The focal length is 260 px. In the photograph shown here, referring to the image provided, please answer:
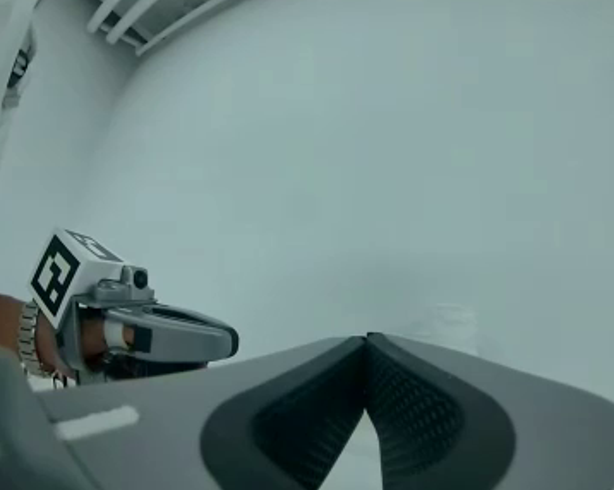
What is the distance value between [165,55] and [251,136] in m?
1.450

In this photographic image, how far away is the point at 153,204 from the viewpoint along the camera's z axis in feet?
2.978

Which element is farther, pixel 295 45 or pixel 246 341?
pixel 295 45

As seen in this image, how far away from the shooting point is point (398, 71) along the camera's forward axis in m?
0.504

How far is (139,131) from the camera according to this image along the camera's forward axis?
121.2cm

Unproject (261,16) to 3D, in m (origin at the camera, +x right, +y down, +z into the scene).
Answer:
(-0.258, -1.000, 0.925)

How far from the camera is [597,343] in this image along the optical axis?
0.747 feet

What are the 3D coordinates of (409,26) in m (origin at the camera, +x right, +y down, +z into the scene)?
(0.247, -0.593, 0.518)

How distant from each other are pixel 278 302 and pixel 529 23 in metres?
0.894

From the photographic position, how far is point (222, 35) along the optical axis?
3.488 ft

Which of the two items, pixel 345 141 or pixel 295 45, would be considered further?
pixel 295 45

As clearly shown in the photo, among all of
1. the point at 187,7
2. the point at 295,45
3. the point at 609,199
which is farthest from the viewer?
the point at 187,7

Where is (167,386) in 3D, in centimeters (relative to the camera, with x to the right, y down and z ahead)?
(-3.7, 3.6, 6.2)

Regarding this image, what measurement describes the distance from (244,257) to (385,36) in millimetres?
684

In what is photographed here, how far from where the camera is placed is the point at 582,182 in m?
0.272

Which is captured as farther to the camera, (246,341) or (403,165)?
(246,341)

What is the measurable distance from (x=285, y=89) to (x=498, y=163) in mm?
603

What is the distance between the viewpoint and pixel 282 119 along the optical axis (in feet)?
2.148

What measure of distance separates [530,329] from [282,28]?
117.0 cm

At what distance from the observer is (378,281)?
1.438 ft

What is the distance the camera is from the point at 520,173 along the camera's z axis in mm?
335

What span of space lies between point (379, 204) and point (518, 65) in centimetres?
44.5

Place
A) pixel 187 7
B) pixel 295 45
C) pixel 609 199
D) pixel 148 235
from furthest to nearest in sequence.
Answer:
pixel 187 7 → pixel 148 235 → pixel 295 45 → pixel 609 199
